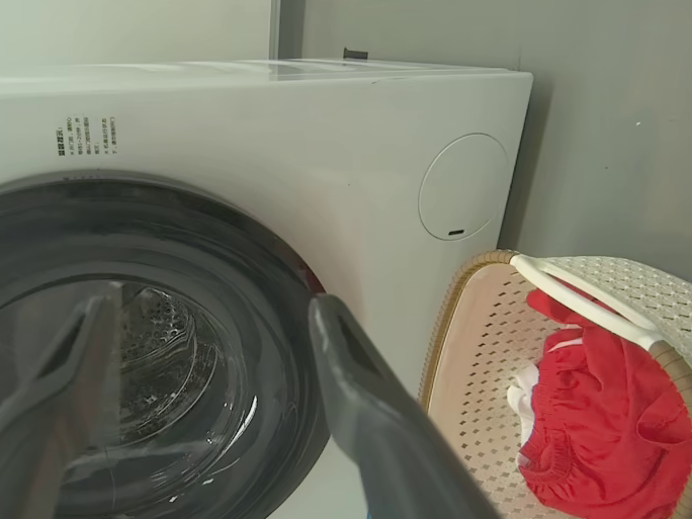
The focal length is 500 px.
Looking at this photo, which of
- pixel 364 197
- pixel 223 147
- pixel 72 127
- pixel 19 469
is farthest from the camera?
pixel 364 197

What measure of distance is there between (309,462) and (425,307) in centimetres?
21.7

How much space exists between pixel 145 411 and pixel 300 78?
39.1cm

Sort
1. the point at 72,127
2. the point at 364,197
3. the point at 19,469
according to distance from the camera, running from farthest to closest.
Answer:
the point at 364,197, the point at 72,127, the point at 19,469

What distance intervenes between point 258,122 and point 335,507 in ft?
1.656

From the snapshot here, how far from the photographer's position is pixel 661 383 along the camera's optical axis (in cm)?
41.4

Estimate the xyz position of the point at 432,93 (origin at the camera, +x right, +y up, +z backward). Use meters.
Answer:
(0.075, 0.150, -0.497)

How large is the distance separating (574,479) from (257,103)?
1.450 feet

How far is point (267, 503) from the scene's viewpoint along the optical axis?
56.7cm

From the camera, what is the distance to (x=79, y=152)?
0.372 m

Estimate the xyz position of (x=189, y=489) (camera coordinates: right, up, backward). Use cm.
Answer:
(-18.1, -27.3, -55.5)

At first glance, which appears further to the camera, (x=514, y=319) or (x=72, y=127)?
(x=514, y=319)

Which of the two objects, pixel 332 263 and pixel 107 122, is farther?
pixel 332 263

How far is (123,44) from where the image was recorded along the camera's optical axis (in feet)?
3.053

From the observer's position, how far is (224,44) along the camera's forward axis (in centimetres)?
101.6

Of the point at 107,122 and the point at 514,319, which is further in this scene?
the point at 514,319

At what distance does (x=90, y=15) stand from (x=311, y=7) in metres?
0.432

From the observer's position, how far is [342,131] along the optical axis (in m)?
0.468

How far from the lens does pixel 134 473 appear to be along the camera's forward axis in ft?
1.786

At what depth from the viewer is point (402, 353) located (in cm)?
59.5

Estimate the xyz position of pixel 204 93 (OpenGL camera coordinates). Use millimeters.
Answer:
(-113, 135, -404)

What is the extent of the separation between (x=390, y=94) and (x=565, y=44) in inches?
7.62

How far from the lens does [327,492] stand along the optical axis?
63.6cm
